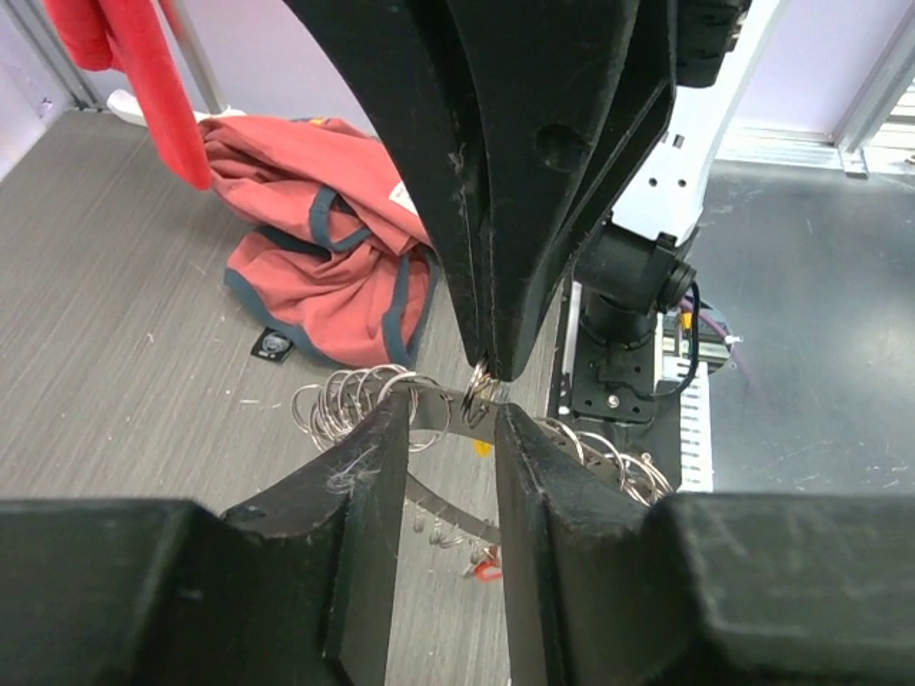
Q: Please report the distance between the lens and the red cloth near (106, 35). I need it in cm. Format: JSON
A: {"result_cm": 40.1}
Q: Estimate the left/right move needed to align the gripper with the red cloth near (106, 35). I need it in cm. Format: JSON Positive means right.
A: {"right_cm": -25.4}
